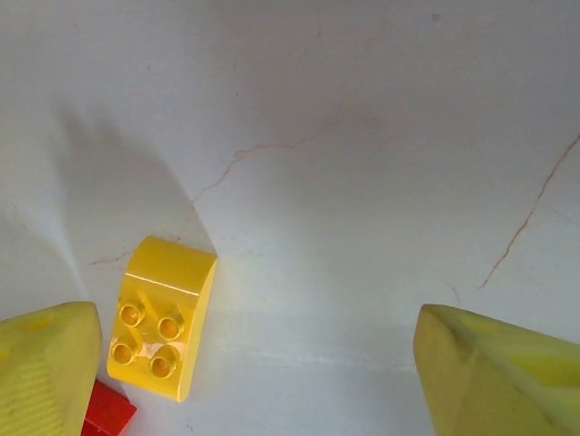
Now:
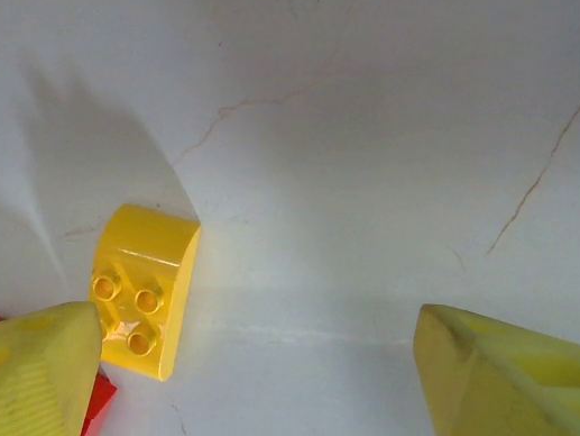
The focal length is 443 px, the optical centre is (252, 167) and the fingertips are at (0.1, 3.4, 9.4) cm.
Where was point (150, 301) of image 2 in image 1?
[172, 328]
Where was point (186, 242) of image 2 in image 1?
[205, 272]
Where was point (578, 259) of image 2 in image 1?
[563, 294]
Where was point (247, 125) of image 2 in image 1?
[261, 167]
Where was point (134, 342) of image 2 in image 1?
[156, 365]
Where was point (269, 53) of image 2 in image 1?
[282, 103]
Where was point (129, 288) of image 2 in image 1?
[152, 315]
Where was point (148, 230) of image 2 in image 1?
[170, 262]
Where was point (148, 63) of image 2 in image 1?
[172, 110]
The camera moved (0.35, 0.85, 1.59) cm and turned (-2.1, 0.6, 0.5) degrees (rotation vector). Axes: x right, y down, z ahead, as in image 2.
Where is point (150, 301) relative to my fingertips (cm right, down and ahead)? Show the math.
Same point in image 1: (172, 328)
Lens distortion: small
Without the rotation = (172, 328) rotated by (2.1, -0.6, -0.5) degrees = (170, 311)
Parallax in x = 170 − 150 = 20 px
Pixels from centre = 170 − 252 = -82 px
Depth = (focal length × move right − pixels from centre × move ahead) ÷ parallax = (443 × 0.35 − (-82) × 1.59) ÷ 20 = (155.05 − (-130.38)) ÷ 20 = 285.43 ÷ 20 = 14.3 cm
Right of the camera = (x − centre x) × depth ÷ focal length = (150 − 252) × 14.3 ÷ 443 = -3.3 cm
Down from the camera = (y − centre y) × depth ÷ focal length = (301 − 167) × 14.3 ÷ 443 = 4.3 cm
From the fingertips = (right, down, depth) − fingertips = (-3.3, 4.3, 14.3) − (0.1, 3.4, 9.4) = (-3.4, 0.9, 4.9) cm
Between the fingers? no
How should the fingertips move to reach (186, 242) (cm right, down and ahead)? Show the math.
Same point in image 1: (205, 272)
Lens distortion: small
Without the rotation = (205, 272) rotated by (2.1, -0.6, -0.5) degrees = (202, 256)
Parallax in x = 202 − 186 = 16 px
Pixels from centre = 202 − 252 = -50 px
Depth = (focal length × move right − pixels from centre × move ahead) ÷ parallax = (443 × 0.35 − (-50) × 1.59) ÷ 16 = (155.05 − (-79.5)) ÷ 16 = 234.55 ÷ 16 = 14.7 cm
Right of the camera = (x − centre x) × depth ÷ focal length = (186 − 252) × 14.7 ÷ 443 = -2.2 cm
Down from the camera = (y − centre y) × depth ÷ focal length = (242 − 167) × 14.7 ÷ 443 = 2.5 cm
From the fingertips = (right, down, depth) − fingertips = (-2.2, 2.5, 14.7) − (0.1, 3.4, 9.4) = (-2.3, -0.9, 5.3) cm
Between the fingers? no
